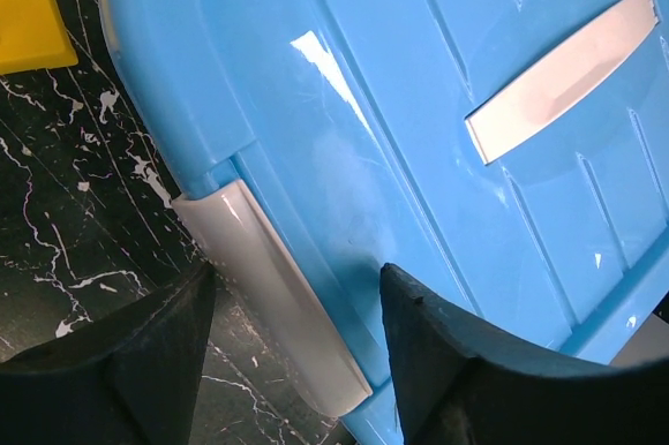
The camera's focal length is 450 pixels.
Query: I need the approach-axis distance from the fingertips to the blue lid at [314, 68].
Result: around 4.4 cm
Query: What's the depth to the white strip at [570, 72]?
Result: around 18.9 cm
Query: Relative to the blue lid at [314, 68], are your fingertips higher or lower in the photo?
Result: lower
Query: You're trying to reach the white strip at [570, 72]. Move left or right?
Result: right
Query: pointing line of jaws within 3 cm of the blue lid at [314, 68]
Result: no
